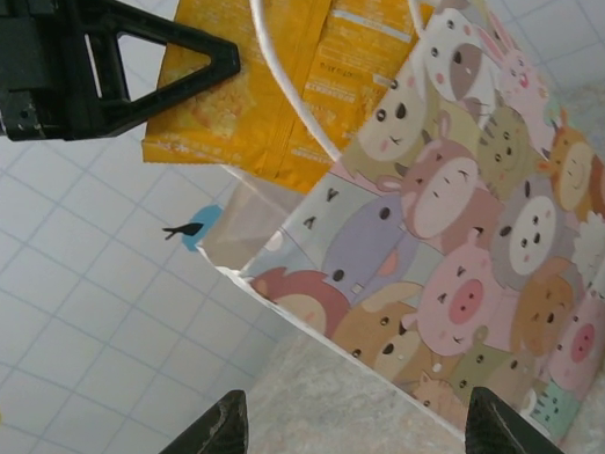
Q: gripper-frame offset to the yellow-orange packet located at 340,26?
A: left 0.9 centimeters; up 7.4 centimeters; forward 20.3 centimeters
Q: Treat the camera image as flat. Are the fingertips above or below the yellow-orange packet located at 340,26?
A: below
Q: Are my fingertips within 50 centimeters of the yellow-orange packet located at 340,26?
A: yes
